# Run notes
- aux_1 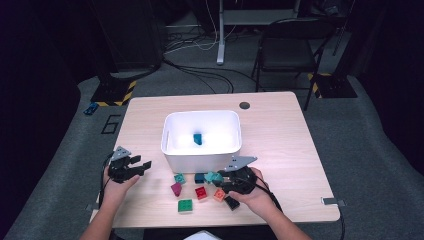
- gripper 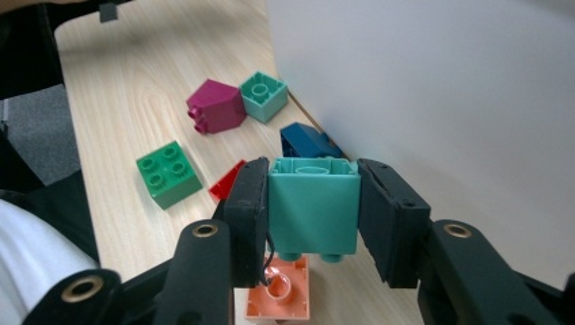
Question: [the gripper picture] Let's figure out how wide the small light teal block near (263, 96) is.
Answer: The width across the small light teal block near (263, 96) works out to 37 mm.

